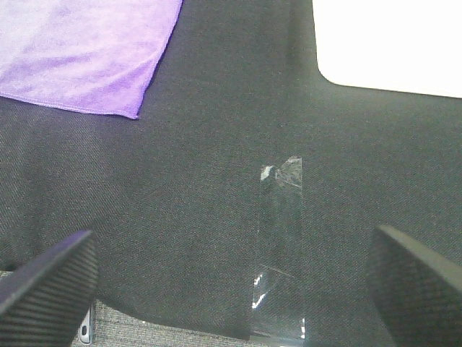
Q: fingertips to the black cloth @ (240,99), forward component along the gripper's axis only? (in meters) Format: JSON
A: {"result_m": 0.33}
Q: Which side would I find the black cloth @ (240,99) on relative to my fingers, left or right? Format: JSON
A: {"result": "right"}
